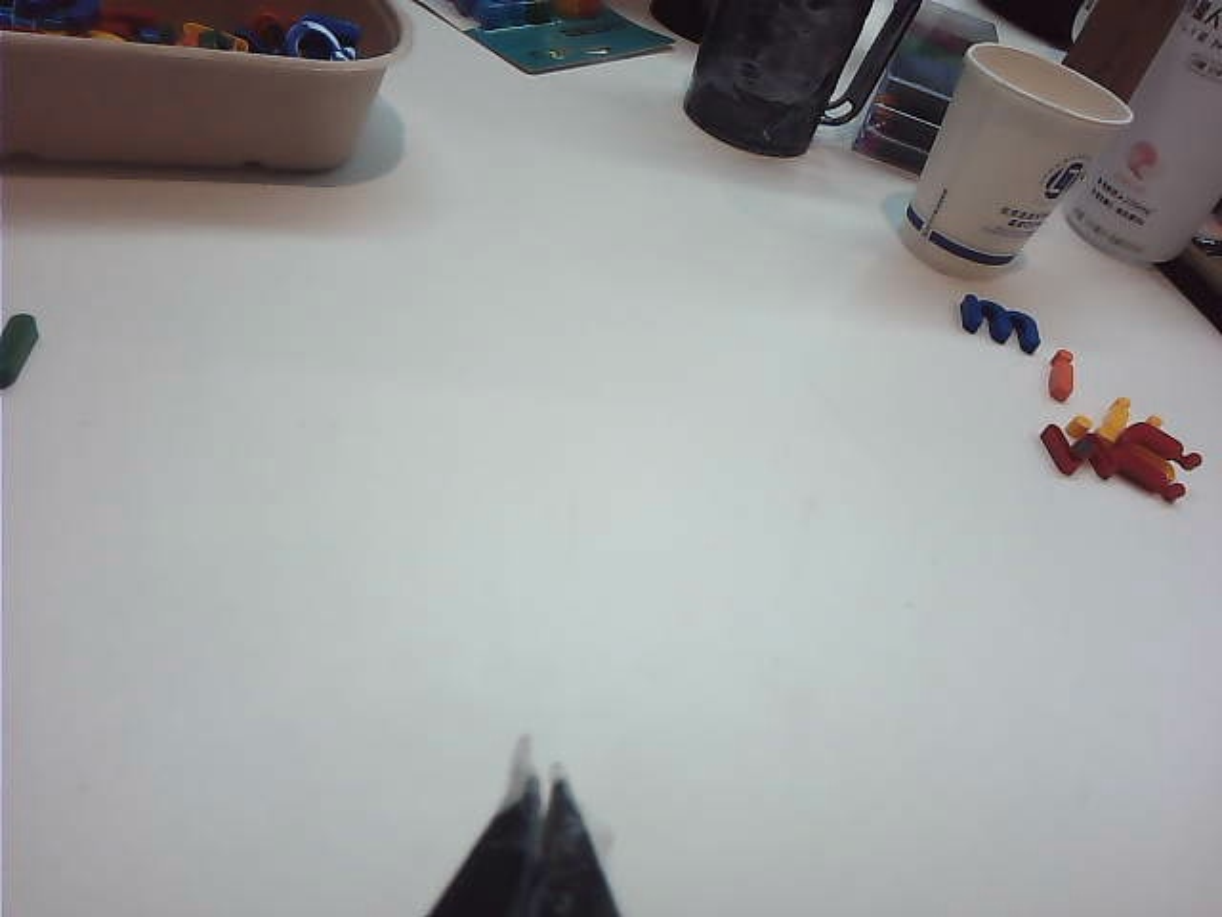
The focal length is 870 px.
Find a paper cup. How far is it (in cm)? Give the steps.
Pixel: (1024, 125)
Endpoints: (977, 276), (1057, 64)
Apparent size = √((1057 - 977)² + (276 - 64)²) = 227 px
Actual size ≈ 10.0 cm
Depth = focal length × actual size / apparent size = 870 × 10.0 / 227 = 38.3 cm
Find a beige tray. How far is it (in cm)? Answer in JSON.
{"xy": [83, 100], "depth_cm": 26.9}
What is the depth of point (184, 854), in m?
0.158
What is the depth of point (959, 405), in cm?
33.4
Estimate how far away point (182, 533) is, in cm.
20.5
